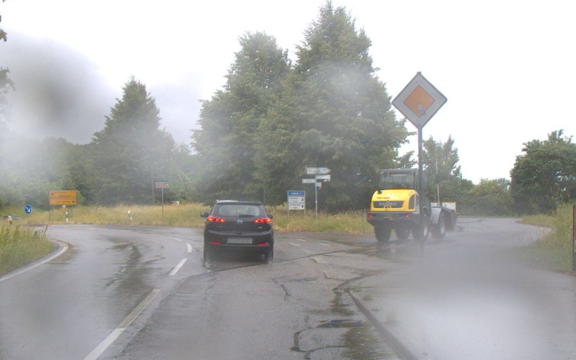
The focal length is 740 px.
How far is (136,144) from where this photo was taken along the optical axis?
6619 cm

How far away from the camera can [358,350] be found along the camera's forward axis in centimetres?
783

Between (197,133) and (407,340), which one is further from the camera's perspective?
(197,133)

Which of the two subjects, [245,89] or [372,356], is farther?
[245,89]

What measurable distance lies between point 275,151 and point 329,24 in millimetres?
29802

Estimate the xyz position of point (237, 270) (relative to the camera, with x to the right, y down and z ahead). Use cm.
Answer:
(-110, 186, 1589)

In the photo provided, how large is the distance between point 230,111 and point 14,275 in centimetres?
3659

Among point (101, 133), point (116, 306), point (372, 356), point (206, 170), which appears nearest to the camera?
point (372, 356)

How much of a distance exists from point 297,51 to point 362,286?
32.4 meters

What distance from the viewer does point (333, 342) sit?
829cm

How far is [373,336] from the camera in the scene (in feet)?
28.1

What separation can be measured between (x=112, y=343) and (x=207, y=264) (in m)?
8.94

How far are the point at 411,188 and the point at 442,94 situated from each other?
1521 cm

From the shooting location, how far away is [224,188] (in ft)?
161

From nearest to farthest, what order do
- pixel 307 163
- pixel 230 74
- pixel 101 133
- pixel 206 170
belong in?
pixel 307 163, pixel 206 170, pixel 230 74, pixel 101 133

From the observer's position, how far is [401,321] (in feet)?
29.7

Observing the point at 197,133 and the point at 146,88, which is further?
the point at 146,88

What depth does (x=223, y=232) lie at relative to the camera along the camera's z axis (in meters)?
17.1

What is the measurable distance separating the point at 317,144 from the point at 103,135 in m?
33.0

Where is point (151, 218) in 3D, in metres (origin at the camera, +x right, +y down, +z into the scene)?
(-8.99, 2.40, 48.13)

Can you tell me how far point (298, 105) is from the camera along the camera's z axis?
136 feet

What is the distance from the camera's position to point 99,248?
22281mm

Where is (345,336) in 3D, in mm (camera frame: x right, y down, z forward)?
(677, 1754, 8731)
